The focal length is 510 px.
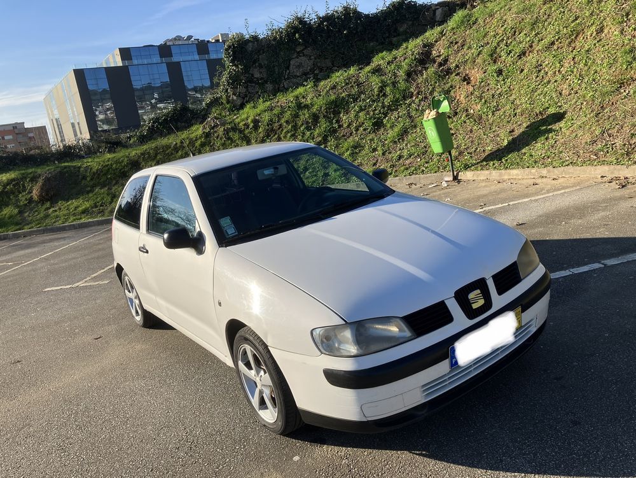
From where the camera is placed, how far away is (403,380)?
2432 millimetres

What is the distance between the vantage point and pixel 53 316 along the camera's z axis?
20.8ft

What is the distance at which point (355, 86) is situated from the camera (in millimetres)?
15844

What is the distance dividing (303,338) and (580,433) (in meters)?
1.52

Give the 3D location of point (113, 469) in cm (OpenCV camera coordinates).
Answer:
(-122, 137, 301)

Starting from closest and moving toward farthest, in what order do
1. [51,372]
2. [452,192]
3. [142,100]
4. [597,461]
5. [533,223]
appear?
1. [597,461]
2. [51,372]
3. [533,223]
4. [452,192]
5. [142,100]

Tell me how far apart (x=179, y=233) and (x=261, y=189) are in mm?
736

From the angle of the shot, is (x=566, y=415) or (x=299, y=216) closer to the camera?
(x=566, y=415)

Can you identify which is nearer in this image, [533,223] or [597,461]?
[597,461]

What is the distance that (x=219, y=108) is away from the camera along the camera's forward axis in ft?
62.3

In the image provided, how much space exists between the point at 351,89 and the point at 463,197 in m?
8.08

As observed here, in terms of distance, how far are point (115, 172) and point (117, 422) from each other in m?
16.4

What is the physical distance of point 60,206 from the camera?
56.4ft

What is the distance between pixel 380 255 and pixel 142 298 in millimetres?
2890

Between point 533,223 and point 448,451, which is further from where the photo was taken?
point 533,223

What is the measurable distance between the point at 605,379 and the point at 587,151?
7.15m

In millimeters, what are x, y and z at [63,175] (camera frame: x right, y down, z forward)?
(-9339, -2314, 18562)

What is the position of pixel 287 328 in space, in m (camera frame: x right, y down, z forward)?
(-0.16, 0.46, 2.62)

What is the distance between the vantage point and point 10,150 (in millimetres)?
21797

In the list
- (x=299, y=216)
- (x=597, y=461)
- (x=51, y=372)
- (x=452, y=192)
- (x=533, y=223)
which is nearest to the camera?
(x=597, y=461)

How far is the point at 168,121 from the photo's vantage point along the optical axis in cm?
1986

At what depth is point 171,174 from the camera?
163 inches

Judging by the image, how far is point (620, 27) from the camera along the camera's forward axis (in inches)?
419
